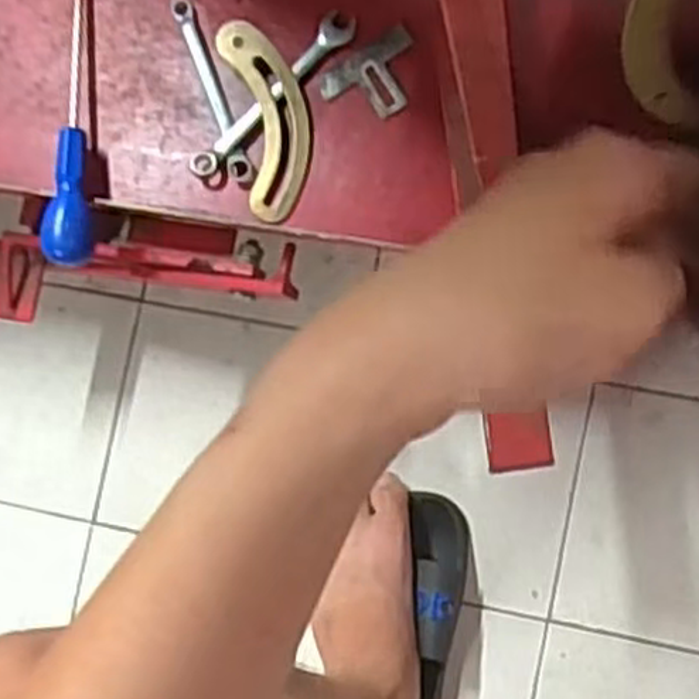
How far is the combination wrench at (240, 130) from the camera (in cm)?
66.6
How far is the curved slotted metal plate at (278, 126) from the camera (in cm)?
66.6
